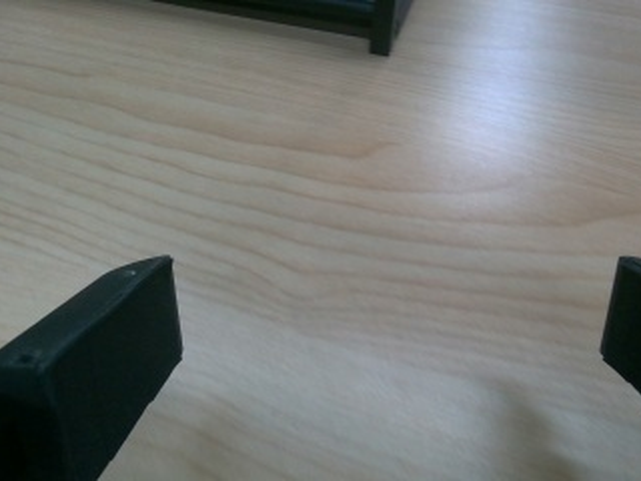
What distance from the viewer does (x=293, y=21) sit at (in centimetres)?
22.1

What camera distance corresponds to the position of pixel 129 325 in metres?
0.072

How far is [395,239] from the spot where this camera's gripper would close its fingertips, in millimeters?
30

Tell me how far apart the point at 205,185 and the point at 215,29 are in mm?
110

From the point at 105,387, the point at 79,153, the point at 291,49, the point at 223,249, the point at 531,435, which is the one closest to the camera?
the point at 105,387

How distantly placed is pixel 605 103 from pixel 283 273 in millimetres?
164

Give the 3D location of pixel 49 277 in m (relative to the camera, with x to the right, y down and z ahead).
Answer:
(-0.079, 0.011, 0.133)

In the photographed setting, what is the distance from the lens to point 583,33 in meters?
0.221

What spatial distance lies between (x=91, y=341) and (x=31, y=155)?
13.4 cm

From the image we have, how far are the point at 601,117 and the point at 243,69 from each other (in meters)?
0.159

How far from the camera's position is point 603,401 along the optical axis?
0.348 ft

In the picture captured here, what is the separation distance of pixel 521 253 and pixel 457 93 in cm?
8.8

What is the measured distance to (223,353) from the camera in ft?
0.385

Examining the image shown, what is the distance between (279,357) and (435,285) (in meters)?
0.050

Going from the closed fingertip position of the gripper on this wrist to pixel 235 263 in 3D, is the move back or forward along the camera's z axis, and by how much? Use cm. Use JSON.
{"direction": "forward", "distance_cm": 2.4}

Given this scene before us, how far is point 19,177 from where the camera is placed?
159mm

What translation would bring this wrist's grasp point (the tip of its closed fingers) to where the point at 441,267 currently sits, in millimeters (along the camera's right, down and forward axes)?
(20, 2, 21)

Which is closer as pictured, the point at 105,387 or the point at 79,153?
the point at 105,387

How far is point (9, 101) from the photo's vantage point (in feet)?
0.609

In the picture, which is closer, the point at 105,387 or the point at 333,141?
the point at 105,387

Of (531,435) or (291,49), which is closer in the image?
(531,435)

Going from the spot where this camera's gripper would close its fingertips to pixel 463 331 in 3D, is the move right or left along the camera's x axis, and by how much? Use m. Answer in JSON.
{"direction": "right", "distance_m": 0.023}

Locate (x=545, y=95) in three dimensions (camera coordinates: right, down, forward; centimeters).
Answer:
(10.1, -6.5, 18.7)

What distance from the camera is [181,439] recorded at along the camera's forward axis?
0.105m

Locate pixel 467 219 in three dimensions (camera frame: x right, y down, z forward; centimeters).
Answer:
(5.0, -0.7, 14.4)

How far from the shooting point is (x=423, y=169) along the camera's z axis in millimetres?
159

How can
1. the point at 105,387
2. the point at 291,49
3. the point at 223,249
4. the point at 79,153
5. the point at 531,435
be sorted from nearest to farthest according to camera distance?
the point at 105,387 → the point at 531,435 → the point at 223,249 → the point at 79,153 → the point at 291,49
